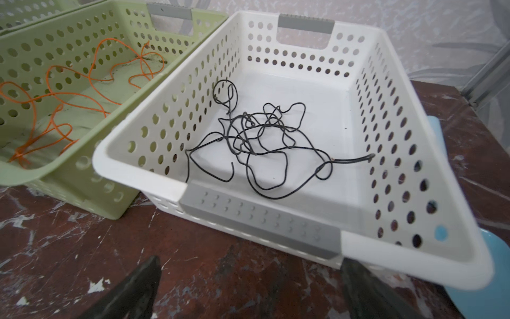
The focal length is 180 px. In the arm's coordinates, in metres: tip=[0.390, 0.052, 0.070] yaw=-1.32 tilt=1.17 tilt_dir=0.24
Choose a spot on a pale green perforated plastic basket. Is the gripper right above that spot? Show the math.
Pale green perforated plastic basket: pixel (61, 40)
Spot straight below the gripper: (245, 283)
Error right in the image ≈ -0.251 m
Error up in the image ≈ 0.255 m
Image right, in the arm's axes = (cos(yaw), sin(yaw)) = (cos(-1.32), sin(-1.32)) = (0.248, -0.969)
Image up, in the arm's axes = (-sin(yaw), cos(yaw)) = (0.969, 0.248)
Move = error right · image right + error up · image up = -0.251 · (0.248, -0.969) + 0.255 · (0.969, 0.248) = (0.185, 0.306) m
Target = tip + move = (0.390, 0.052) + (0.185, 0.306) = (0.575, 0.358) m
Length of the move = √(0.185² + 0.306²) = 0.358 m
Lined up (within 0.02 m)? 0.358 ≥ 0.02, so no
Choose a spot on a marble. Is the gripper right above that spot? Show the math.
Marble: pixel (69, 253)
Spot straight below the gripper: (245, 283)
Error right in the image ≈ -0.148 m
Error up in the image ≈ 0.021 m
Image right, in the arm's axes = (cos(yaw), sin(yaw)) = (cos(-1.32), sin(-1.32)) = (0.248, -0.969)
Image up, in the arm's axes = (-sin(yaw), cos(yaw)) = (0.969, 0.248)
Move = error right · image right + error up · image up = -0.148 · (0.248, -0.969) + 0.021 · (0.969, 0.248) = (-0.016, 0.149) m
Target = tip + move = (0.390, 0.052) + (-0.016, 0.149) = (0.374, 0.201) m
Length of the move = √((-0.016)² + 0.149²) = 0.150 m
Lined up (within 0.02 m)? 0.150 ≥ 0.02, so no
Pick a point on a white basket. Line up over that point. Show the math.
White basket: pixel (351, 76)
Spot straight below the gripper: (245, 283)
Error right in the image ≈ 0.168 m
Error up in the image ≈ 0.254 m
Image right, in the arm's axes = (cos(yaw), sin(yaw)) = (cos(-1.32), sin(-1.32)) = (0.248, -0.969)
Image up, in the arm's axes = (-sin(yaw), cos(yaw)) = (0.969, 0.248)
Move = error right · image right + error up · image up = 0.168 · (0.248, -0.969) + 0.254 · (0.969, 0.248) = (0.288, -0.100) m
Target = tip + move = (0.390, 0.052) + (0.288, -0.100) = (0.678, -0.048) m
Length of the move = √(0.288² + (-0.100)²) = 0.305 m
Lined up to begin with (within 0.02 m)? 0.305 ≥ 0.02, so no
